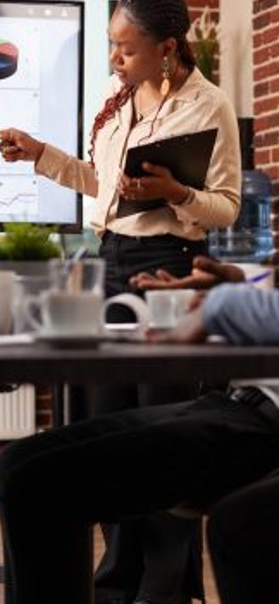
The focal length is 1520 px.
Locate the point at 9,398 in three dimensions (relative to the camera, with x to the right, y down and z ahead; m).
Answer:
(-0.62, 0.46, 7.22)

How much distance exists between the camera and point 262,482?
195 cm

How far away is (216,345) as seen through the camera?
1.75 m

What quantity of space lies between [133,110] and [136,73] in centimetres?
13

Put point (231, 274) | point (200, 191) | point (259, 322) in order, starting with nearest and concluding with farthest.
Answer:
point (259, 322)
point (231, 274)
point (200, 191)

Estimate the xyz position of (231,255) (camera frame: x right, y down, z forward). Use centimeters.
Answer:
(41, -21, 683)

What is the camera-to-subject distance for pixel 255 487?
1939 millimetres

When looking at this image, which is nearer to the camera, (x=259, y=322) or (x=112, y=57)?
(x=259, y=322)

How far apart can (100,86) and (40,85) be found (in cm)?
390

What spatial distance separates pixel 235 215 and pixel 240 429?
1388 millimetres

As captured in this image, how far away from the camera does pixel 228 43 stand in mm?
7663

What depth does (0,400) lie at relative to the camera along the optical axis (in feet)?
23.6

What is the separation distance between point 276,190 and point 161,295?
4921 millimetres

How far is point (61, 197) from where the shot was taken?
3.75 meters

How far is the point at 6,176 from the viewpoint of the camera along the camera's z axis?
3.72m

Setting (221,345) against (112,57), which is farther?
(112,57)

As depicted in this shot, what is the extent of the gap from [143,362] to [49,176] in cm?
207

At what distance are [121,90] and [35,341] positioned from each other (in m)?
2.02

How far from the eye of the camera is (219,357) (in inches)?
60.6

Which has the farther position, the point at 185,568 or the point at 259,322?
the point at 185,568

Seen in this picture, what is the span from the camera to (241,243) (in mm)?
6788

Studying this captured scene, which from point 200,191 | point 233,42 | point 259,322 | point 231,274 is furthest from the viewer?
point 233,42

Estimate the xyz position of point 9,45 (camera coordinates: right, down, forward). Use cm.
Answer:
(-32, -62, 373)
